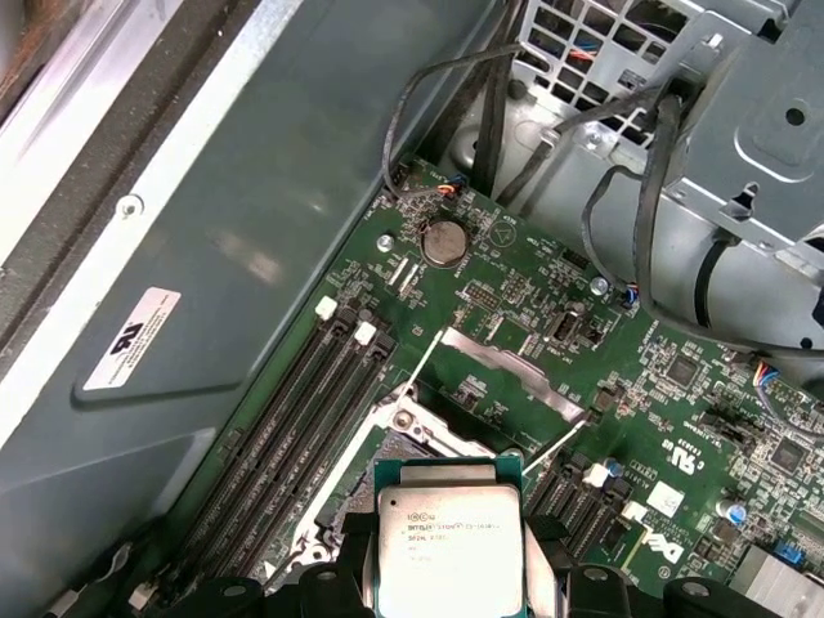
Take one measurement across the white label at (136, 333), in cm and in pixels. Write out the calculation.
Real size ≈ 3.1 cm
Opposite edges: (101, 389), (165, 290)
Apparent size = sqrt((165 - 101)^2 + (389 - 290)^2) = 118 px
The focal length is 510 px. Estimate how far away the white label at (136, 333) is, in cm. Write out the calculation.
Depth = focal length * real size / apparent size = 510 * 3.1 / 118 = 13.4 cm
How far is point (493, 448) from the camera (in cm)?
22.9
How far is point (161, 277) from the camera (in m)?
0.125
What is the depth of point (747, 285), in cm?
24.4
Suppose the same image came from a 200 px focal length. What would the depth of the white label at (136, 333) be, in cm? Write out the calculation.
Depth = focal length * real size / apparent size = 200 * 3.1 / 118 = 5.3 cm
